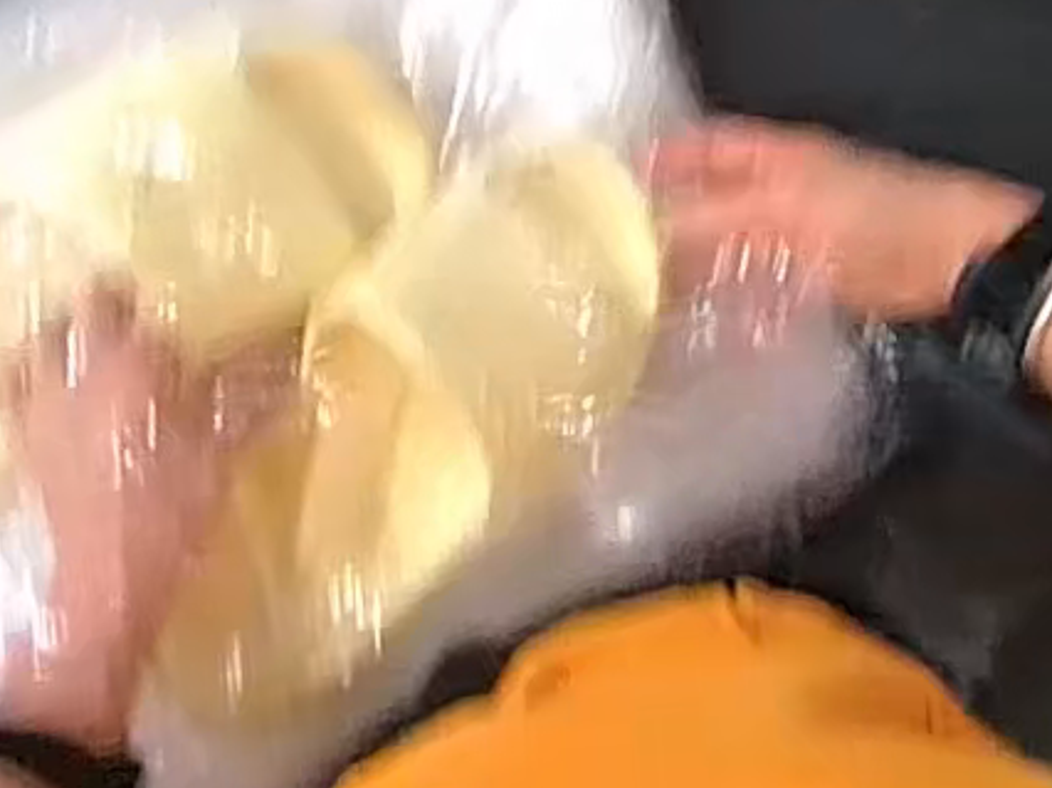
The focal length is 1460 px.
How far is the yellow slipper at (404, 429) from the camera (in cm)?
54.7
